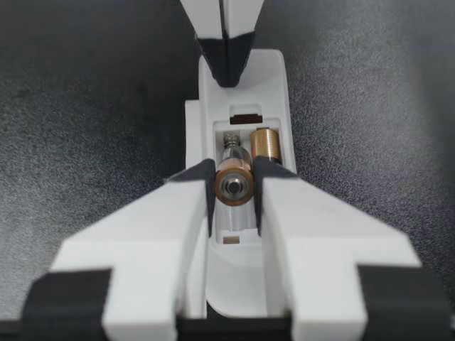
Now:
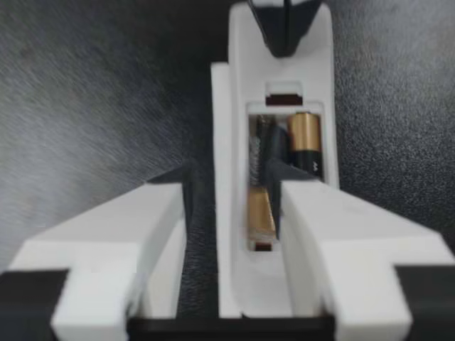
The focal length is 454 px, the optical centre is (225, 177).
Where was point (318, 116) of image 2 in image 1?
[277, 131]
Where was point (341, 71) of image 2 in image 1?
[296, 103]
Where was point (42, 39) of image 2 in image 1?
[38, 83]
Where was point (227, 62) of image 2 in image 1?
[197, 96]
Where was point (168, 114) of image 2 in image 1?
[144, 140]
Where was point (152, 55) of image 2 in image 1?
[133, 94]
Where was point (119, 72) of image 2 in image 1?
[103, 108]
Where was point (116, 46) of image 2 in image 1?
[102, 87]
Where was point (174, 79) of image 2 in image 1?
[151, 112]
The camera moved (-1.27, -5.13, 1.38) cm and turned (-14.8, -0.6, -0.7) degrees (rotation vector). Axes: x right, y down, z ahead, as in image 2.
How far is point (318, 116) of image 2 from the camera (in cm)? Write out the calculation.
Match in image 1: (277, 131)
Lens distortion: small
Without the rotation = (277, 131) rotated by (14.8, 0.6, 0.7) degrees = (287, 7)
Shift in y = 7 - 116 = -109 px
Pixels from centre = 7 - 177 = -170 px
Depth = (focal length * move down - pixels from centre * move ahead) / shift = (454 * (-5.13) - (-170) * 1.38) / (-109) = (-2329.02 - (-234.6)) / (-109) = -2094.42 / (-109) = 19.2 cm
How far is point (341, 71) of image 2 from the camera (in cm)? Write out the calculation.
Match in image 1: (296, 103)
Lens distortion: small
Without the rotation = (296, 103) rotated by (14.8, 0.6, 0.7) degrees = (309, -25)
Shift in y = -25 - 71 = -96 px
Pixels from centre = -25 - 177 = -202 px
Depth = (focal length * move down - pixels from centre * move ahead) / shift = (454 * (-5.13) - (-202) * 1.38) / (-96) = (-2329.02 - (-278.76)) / (-96) = -2050.26 / (-96) = 21.4 cm
